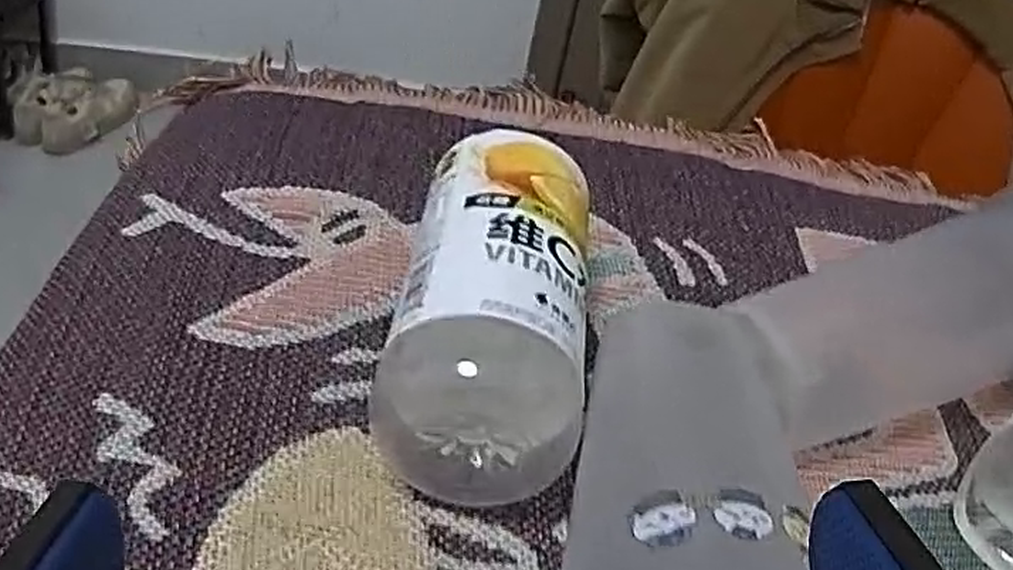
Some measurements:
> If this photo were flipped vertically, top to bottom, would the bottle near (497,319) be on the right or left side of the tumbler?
Left.
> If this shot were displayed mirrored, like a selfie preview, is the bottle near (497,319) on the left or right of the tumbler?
Right.
